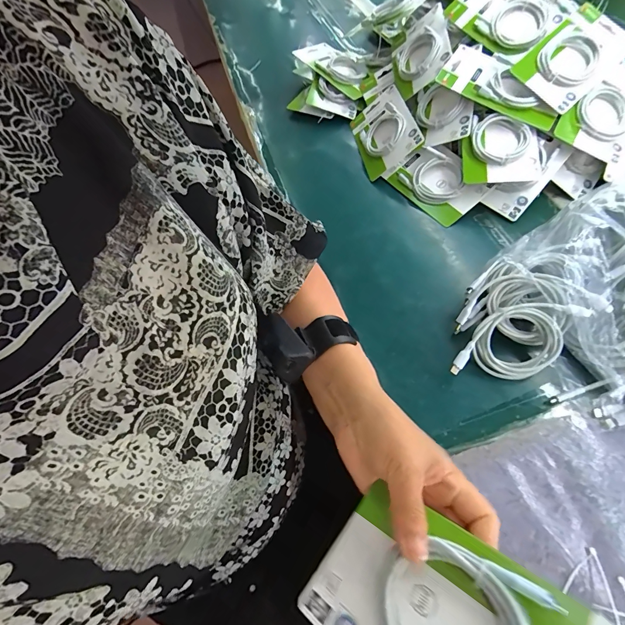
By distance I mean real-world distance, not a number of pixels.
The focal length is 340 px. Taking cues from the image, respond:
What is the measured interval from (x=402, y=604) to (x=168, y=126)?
1.047 ft

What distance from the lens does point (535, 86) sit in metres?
0.496

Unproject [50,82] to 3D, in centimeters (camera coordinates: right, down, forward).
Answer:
(-11.8, -10.4, 15.2)

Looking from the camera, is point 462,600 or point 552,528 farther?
point 552,528

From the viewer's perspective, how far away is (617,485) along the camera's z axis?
323 mm

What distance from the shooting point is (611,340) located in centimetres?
35.9

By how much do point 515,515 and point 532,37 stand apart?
0.697 meters

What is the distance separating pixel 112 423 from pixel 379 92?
0.712 m

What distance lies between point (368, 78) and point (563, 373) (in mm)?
626

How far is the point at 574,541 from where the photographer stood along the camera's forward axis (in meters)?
0.301

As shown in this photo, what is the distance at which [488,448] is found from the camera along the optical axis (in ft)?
1.141

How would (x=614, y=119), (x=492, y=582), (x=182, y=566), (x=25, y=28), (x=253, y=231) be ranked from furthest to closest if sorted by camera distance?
(x=614, y=119) → (x=253, y=231) → (x=182, y=566) → (x=492, y=582) → (x=25, y=28)

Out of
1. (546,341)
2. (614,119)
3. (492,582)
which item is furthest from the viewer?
(614,119)

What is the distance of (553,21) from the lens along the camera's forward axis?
53.8 cm

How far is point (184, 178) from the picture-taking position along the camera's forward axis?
0.213 metres

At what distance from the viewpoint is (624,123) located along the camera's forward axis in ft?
1.604

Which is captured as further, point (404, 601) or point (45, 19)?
point (404, 601)

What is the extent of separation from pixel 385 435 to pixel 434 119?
0.516 m

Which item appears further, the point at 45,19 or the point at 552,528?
the point at 552,528

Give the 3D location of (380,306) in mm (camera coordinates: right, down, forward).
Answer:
(90, -7, 449)

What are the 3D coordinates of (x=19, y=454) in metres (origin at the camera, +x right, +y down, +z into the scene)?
(-0.135, 0.066, 0.156)

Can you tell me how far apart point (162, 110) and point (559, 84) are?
0.573 meters

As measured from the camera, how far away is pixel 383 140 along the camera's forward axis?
1.886ft
